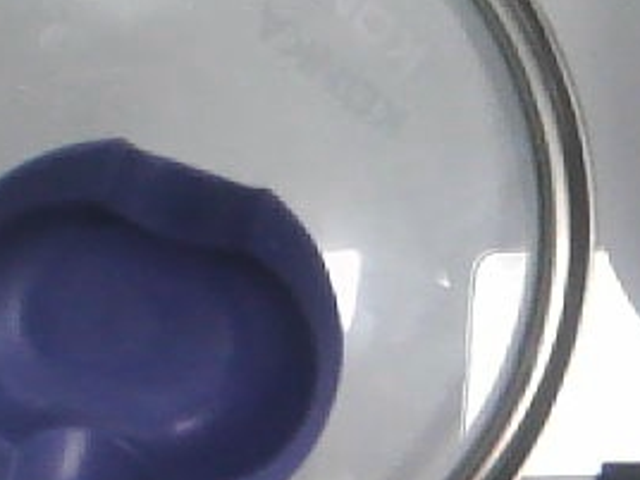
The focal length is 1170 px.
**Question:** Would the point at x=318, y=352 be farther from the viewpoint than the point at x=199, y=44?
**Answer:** no

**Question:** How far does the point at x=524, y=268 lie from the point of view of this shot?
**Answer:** Maybe 22.9 cm.

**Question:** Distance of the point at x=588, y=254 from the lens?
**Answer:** It's about 22.5 cm away.

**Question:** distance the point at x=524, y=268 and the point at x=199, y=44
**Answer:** 7.5 cm or so.

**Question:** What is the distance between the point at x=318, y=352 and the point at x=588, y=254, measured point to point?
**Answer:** They're about 8.0 cm apart.

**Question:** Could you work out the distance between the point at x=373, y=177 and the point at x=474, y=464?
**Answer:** Just about 6.1 cm.

